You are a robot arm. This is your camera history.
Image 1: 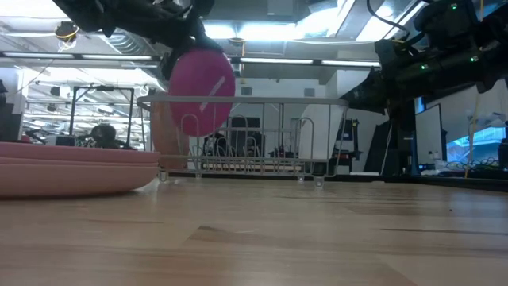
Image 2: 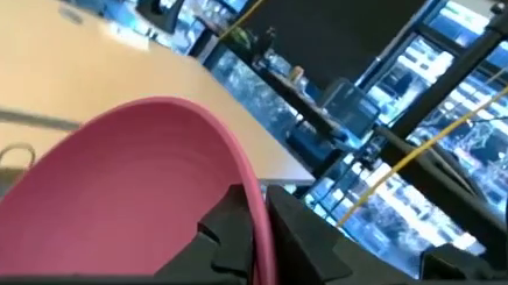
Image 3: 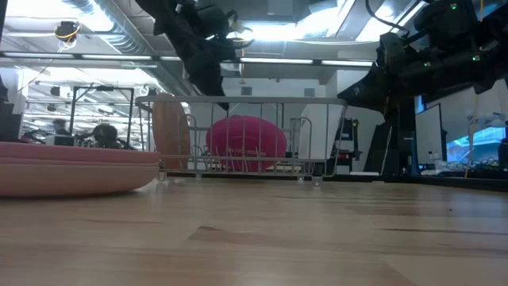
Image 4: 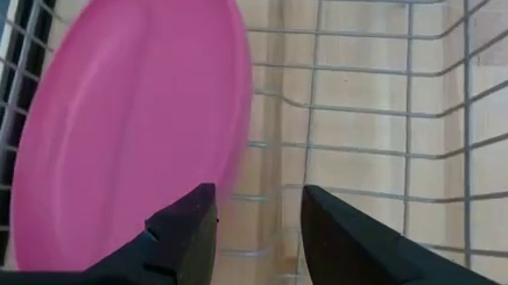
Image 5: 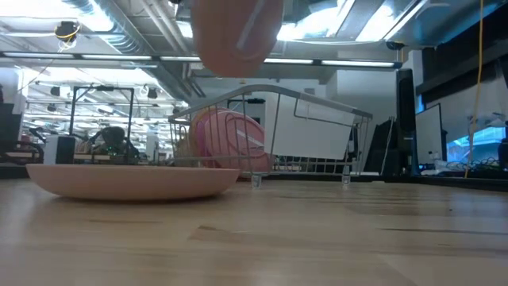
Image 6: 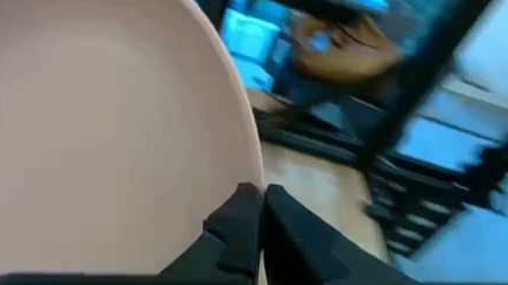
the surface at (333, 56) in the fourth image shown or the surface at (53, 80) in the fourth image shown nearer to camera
The surface at (53, 80) in the fourth image shown.
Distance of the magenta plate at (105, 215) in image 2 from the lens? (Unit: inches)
Around 6.3 inches.
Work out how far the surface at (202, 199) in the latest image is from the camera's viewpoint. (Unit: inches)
Around 5.2 inches.
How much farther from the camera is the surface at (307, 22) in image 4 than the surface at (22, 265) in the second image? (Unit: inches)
5.6 inches.
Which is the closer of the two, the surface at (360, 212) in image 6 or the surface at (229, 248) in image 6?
The surface at (229, 248) in image 6.
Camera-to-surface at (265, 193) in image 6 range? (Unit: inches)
Around 3.9 inches.
